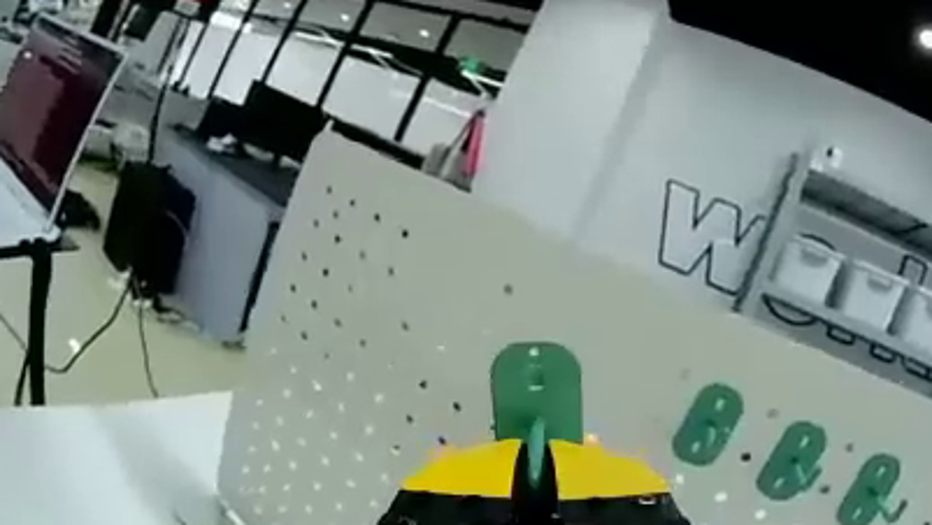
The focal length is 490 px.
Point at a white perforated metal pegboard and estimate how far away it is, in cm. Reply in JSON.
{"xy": [400, 363], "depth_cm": 28.6}
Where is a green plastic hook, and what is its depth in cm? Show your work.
Pixel: (531, 398)
Endpoints: (493, 406), (582, 406)
Span in the image = 582 - 493 = 89 px
True span ≈ 2.4 cm
Distance = focal length × true span / span in the image = 490 × 2.4 / 89 = 13.2 cm
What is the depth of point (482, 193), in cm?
267.9
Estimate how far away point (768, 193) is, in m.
2.448
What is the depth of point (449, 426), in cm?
26.8
